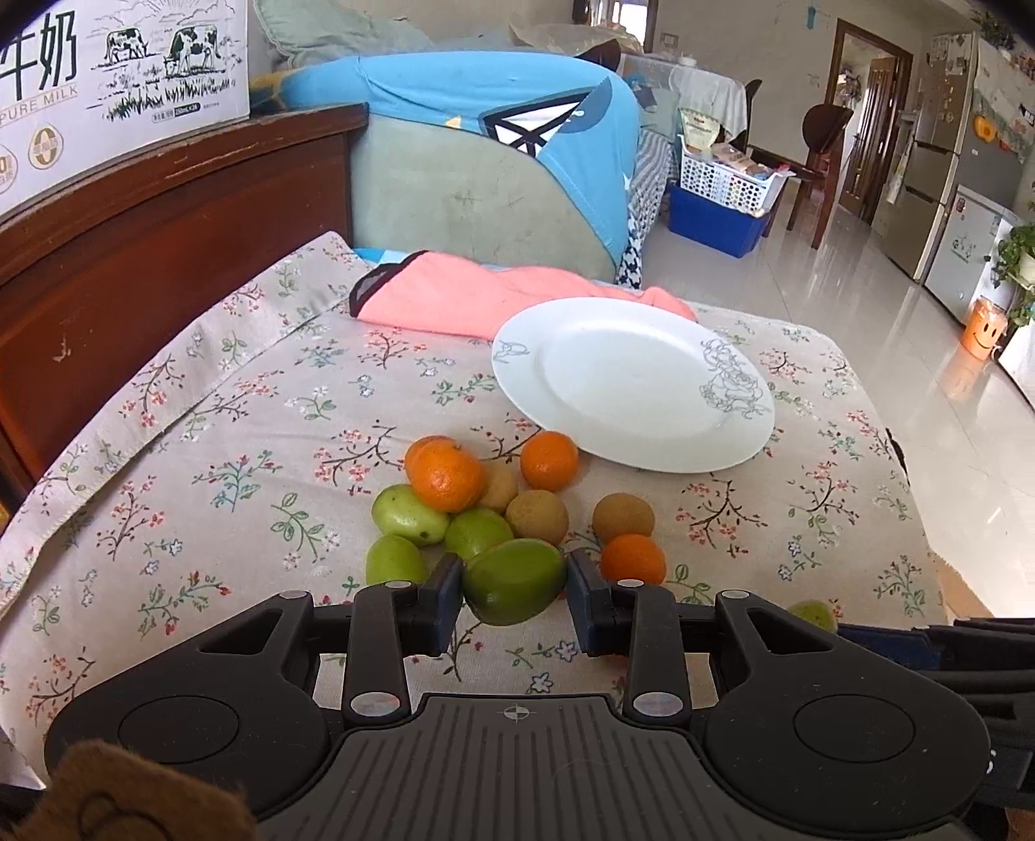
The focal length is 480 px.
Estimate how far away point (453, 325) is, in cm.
36.2
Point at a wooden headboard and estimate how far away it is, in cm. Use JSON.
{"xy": [206, 211], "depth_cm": 28.9}
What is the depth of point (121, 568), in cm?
18.9
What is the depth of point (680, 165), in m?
1.545
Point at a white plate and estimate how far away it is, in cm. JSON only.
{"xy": [641, 387], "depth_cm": 32.9}
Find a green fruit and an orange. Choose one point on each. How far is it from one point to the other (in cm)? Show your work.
Green fruit: at (512, 582), depth: about 13.3 cm
Orange: at (548, 453), depth: about 24.7 cm
Gap across the image: about 3.9 cm
Depth gap = 24.7 - 13.3 = 11.4 cm
Distance = sqrt(gap across the image^2 + depth gap^2) = sqrt(3.9^2 + 11.4^2) = 12.0 cm
